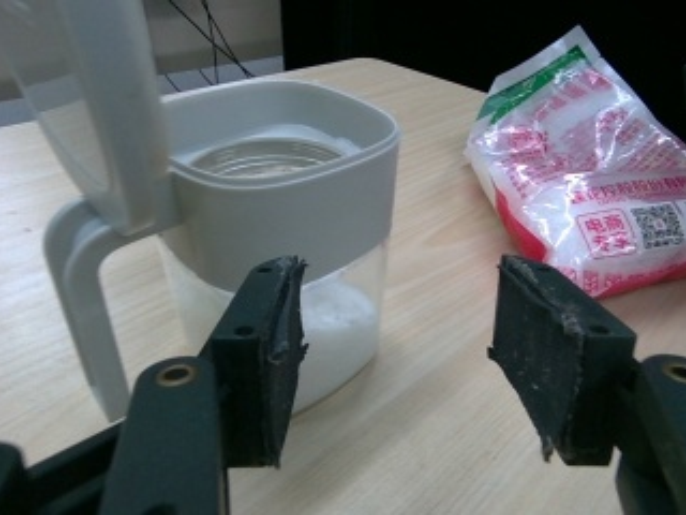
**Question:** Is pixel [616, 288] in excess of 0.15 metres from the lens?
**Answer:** Yes

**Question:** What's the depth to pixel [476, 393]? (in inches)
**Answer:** 7.6 inches, roughly.

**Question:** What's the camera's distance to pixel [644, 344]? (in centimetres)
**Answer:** That's 21.9 centimetres.

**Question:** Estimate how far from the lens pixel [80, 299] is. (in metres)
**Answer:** Roughly 0.128 metres.

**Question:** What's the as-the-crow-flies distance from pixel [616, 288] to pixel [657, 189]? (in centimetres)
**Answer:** They're about 5.9 centimetres apart.

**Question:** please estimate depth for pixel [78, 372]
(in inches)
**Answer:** 7.8 inches or so.

